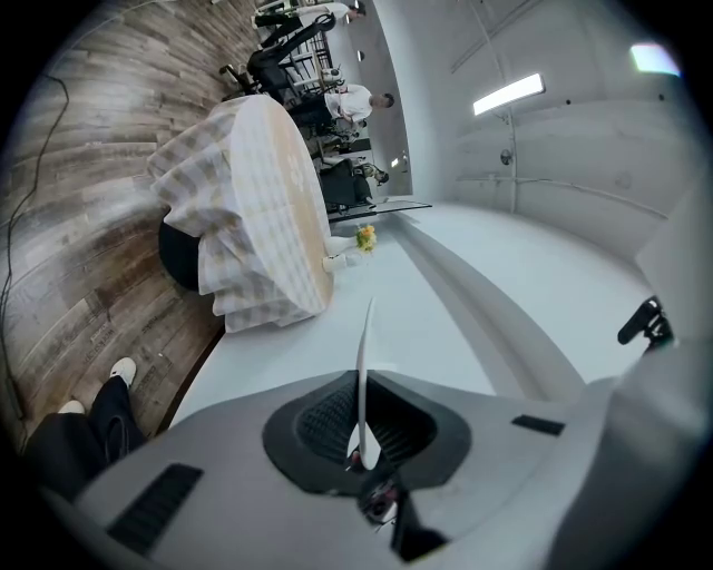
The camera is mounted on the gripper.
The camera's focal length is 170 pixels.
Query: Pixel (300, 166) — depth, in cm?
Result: 71
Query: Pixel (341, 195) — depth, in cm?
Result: 167
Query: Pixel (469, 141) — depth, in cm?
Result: 207
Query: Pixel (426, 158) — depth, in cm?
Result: 252
